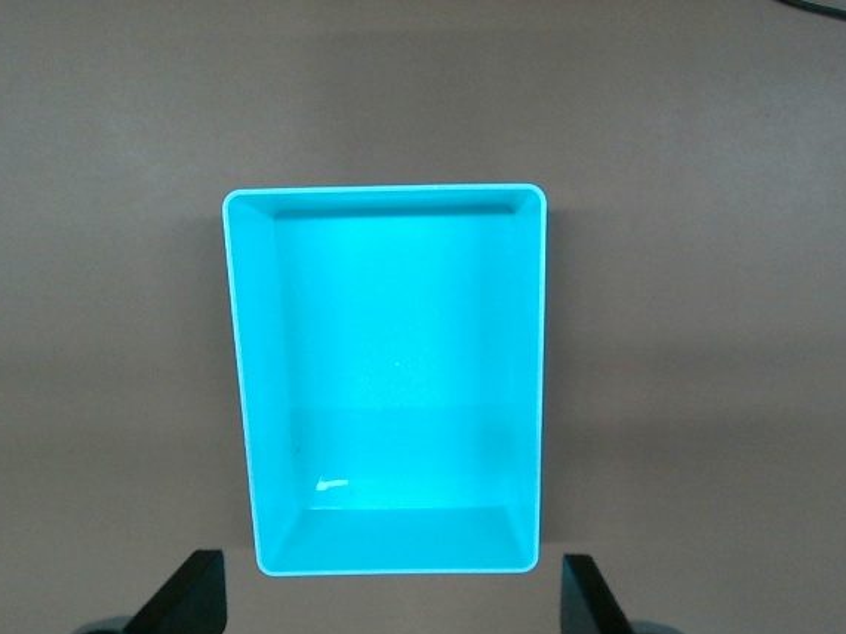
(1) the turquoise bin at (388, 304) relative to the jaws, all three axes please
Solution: Left by 2.9 cm / up by 6.6 cm / forward by 37.4 cm
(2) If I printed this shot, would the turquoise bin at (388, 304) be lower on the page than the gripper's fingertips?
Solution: No
